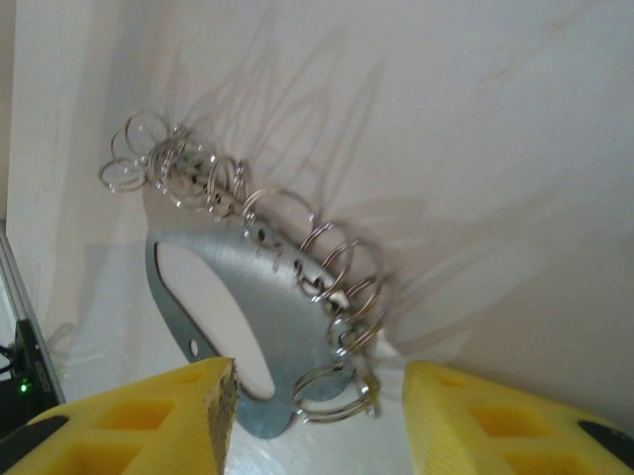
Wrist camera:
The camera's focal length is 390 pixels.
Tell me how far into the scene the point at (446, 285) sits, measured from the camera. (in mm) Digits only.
93
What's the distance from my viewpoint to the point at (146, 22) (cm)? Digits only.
20.0
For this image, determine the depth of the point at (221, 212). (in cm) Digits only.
15.7
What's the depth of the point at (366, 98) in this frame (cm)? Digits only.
10.7
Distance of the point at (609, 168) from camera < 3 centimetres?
No.
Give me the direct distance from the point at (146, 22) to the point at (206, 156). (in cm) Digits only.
9.6
